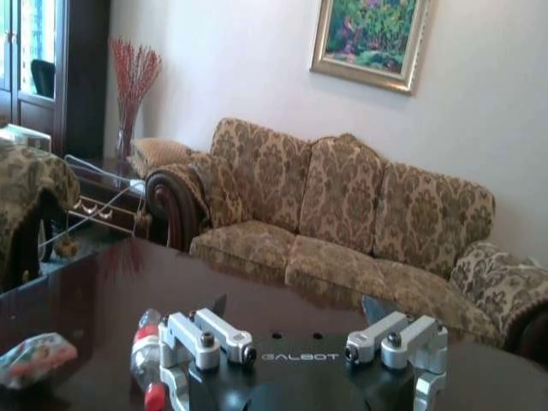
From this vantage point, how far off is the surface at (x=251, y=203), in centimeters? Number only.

211.2

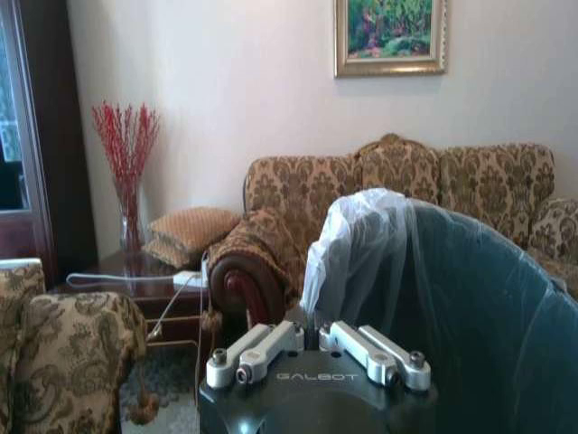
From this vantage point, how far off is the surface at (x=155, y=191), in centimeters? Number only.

217.2

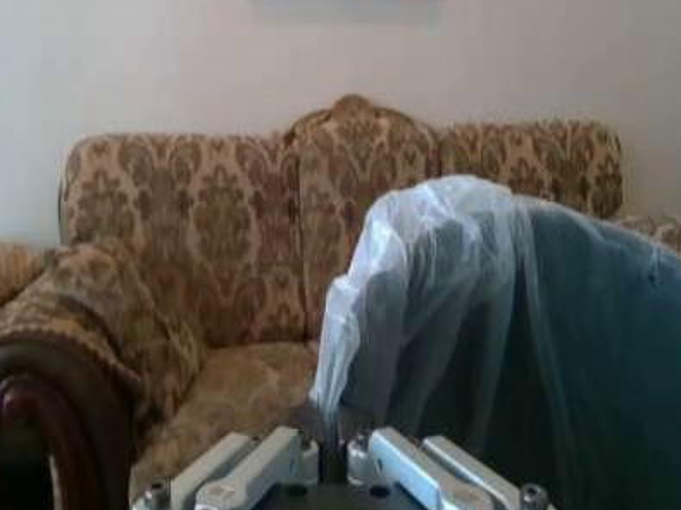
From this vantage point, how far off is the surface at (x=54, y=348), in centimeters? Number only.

114.4

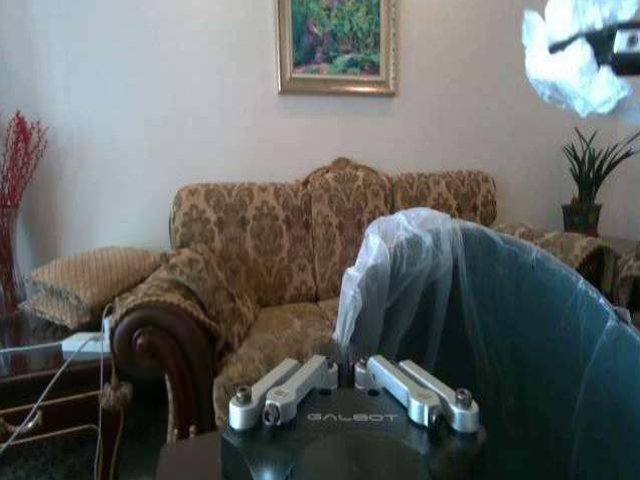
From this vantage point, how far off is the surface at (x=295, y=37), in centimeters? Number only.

211.5

